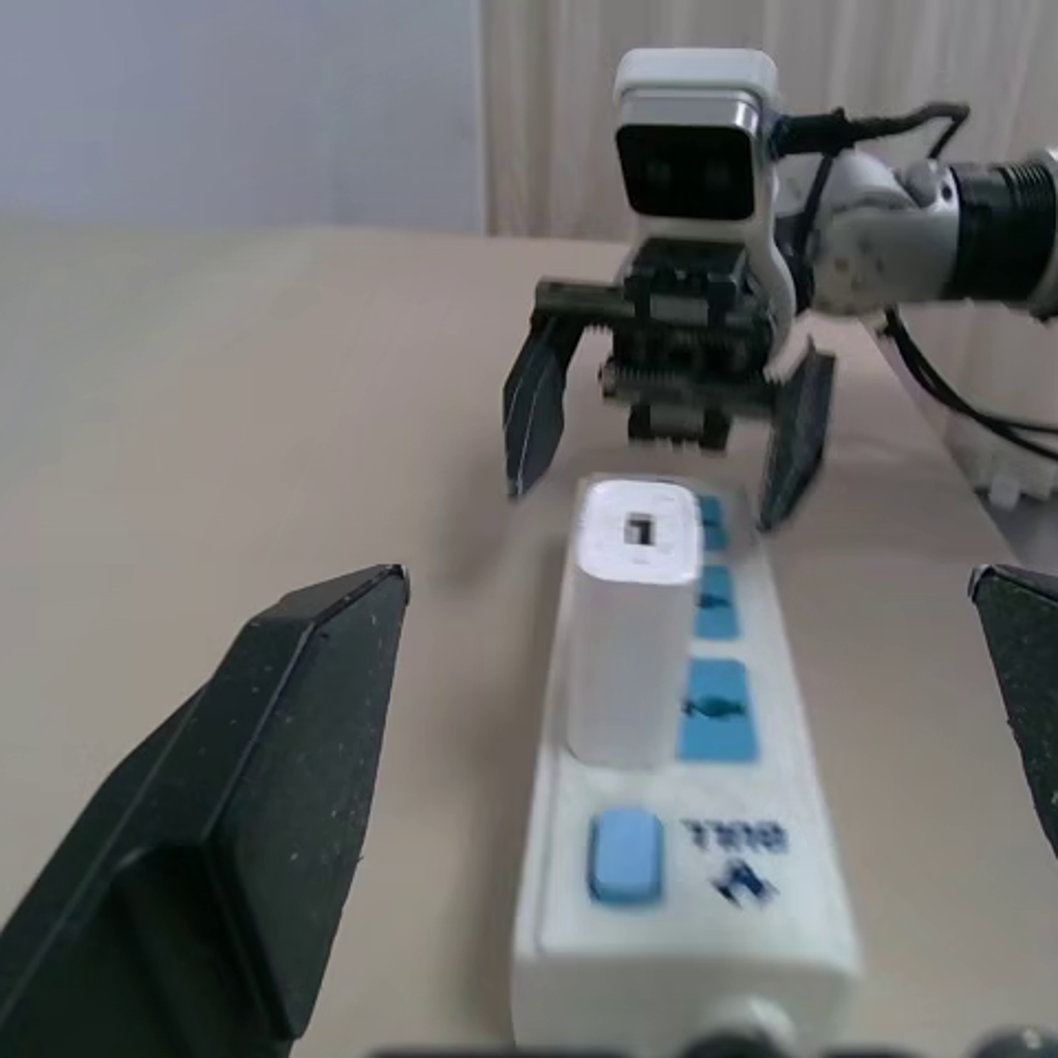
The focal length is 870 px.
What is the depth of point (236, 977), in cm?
6.5
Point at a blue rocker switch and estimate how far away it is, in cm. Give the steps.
Pixel: (627, 838)
Endpoints: (625, 810), (625, 904)
Apparent size = 904 - 810 = 94 px
Real size ≈ 1.8 cm
Depth = focal length × real size / apparent size = 870 × 1.8 / 94 = 16.7 cm
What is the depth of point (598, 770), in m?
0.179
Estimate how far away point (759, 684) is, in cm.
20.4
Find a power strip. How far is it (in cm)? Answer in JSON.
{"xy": [684, 915], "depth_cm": 15.2}
